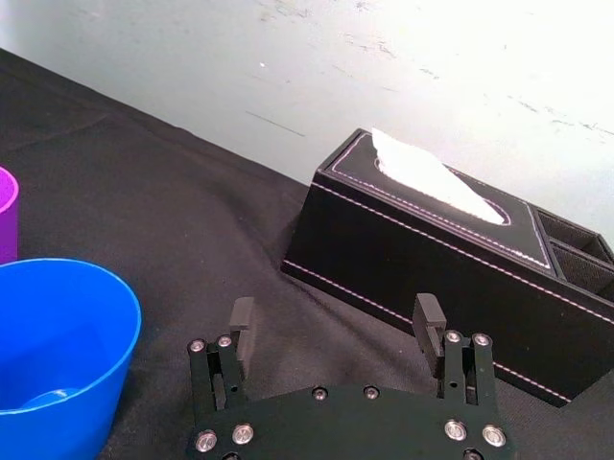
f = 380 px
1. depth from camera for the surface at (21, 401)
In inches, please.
about 6.8 inches
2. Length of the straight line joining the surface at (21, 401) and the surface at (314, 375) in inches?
about 5.9 inches
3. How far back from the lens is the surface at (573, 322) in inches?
about 9.6 inches
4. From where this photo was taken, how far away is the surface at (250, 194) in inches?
about 15.1 inches
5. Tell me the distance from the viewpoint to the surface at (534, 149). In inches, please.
about 22.5 inches
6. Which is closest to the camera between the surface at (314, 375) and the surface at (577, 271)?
the surface at (314, 375)
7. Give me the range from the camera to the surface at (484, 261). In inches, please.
about 9.6 inches
